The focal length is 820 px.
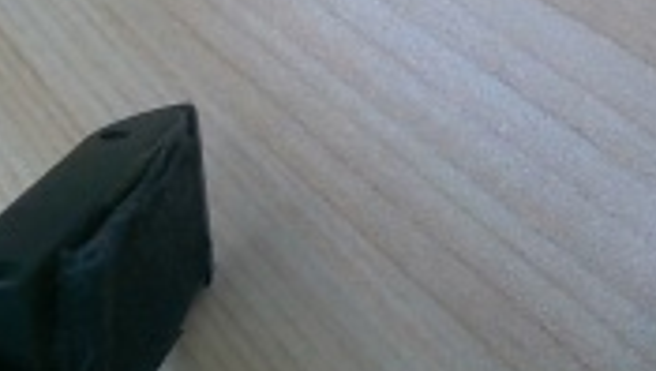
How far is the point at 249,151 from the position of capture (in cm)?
11.3

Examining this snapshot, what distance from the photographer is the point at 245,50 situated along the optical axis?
0.390 ft

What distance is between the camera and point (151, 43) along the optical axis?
0.398 feet

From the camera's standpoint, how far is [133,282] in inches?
2.80

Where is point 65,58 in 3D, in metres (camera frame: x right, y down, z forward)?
(-0.037, -0.019, 0.122)

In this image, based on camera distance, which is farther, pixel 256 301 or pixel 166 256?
pixel 256 301

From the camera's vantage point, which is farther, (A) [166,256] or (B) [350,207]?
(B) [350,207]

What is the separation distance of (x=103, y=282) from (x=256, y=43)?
6.1 cm

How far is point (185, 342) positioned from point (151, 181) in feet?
0.112

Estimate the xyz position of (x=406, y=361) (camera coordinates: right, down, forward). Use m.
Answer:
(0.010, 0.021, 0.099)

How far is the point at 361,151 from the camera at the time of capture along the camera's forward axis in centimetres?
11.0

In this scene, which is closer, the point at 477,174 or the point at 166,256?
the point at 166,256

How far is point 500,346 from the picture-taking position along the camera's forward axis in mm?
98

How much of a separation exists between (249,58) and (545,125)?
0.043 m

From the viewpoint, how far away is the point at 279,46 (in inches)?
4.66

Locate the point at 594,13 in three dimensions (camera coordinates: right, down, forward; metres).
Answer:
(0.039, -0.025, 0.114)

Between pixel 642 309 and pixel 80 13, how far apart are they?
0.089 m

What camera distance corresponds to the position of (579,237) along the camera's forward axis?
0.334 ft

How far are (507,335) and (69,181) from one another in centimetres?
5.3

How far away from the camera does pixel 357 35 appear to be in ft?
0.385

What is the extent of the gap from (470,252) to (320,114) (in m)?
0.028
